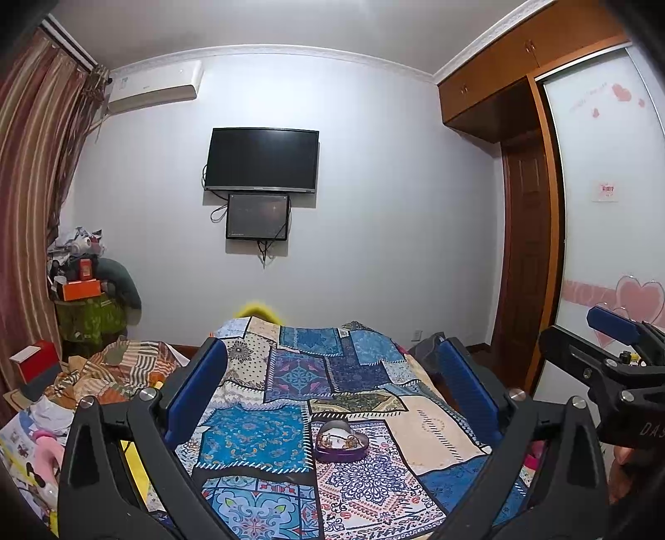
Q1. For this image, determine the depth of the TV @ [262, 160]. Answer in a sentence. Not visible? Then just say "missing".
A1. The TV @ [262, 160] sits 1.49 m from the camera.

Q2. Between pixel [345, 431] and pixel [117, 290], what's closest to the camera? Answer in a sentence.
A2. Weighing pixel [345, 431] against pixel [117, 290] for camera distance, the nearer is pixel [345, 431].

Q3. Locate a purple heart-shaped jewelry dish with one point. Not visible? Then just say "missing".
A3. [341, 440]

Q4. Determine whether pixel [513, 374] or the patchwork bedspread @ [291, 374] is closer to the camera. Answer in a sentence. Not visible? Then just say "missing".
A4. Of the two, pixel [513, 374] and the patchwork bedspread @ [291, 374], the one nearest the camera is the patchwork bedspread @ [291, 374].

